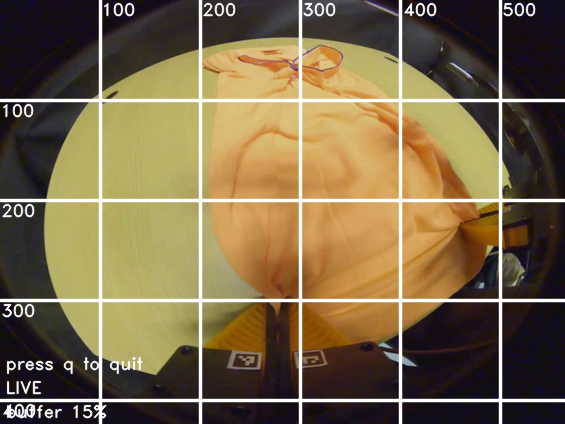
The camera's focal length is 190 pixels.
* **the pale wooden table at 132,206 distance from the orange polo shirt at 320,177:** 193 mm
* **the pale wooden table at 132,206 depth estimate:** 151 mm
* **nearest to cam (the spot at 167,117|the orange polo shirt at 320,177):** the orange polo shirt at 320,177
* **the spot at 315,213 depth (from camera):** 151 mm
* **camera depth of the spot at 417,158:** 176 mm
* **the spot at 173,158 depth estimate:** 170 mm
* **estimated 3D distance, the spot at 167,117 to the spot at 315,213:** 239 mm
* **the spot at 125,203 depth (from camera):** 151 mm
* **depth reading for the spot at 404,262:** 143 mm
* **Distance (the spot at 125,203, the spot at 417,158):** 342 mm
